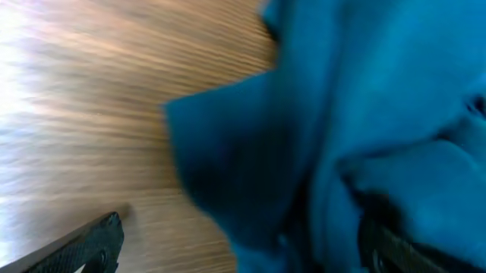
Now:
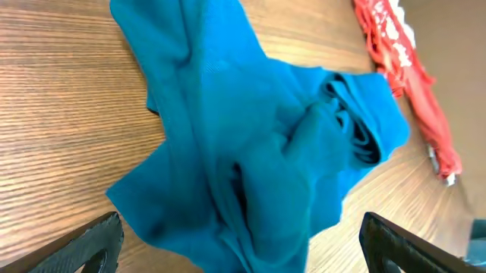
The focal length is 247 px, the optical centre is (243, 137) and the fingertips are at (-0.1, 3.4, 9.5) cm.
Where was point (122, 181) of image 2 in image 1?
[187, 100]
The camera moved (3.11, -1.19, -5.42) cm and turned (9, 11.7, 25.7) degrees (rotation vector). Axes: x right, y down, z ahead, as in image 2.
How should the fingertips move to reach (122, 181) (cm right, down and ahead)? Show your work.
Match in image 1: (187, 100)
Lens distortion: small
Corrected for the turn = (187, 100) rotated by (-9, -11.7, -25.7) degrees = (130, 178)
Disparity in x = 130 − 122 = 8 px, too small to triangulate
Depth by eye ≈ 15.8 cm
Right of the camera = (x − centre x) × depth / focal length = (122 − 243) × 15.8 / 247 = -7.7 cm
Down from the camera = (y − centre y) × depth / focal length = (181 − 137) × 15.8 / 247 = 2.8 cm
From the fingertips = (right, down, depth) − fingertips = (-7.7, 2.8, 15.8) − (-0.1, 3.4, 9.5) = (-7.6, -0.6, 6.3) cm
Would closing now pinch that exact spot? no
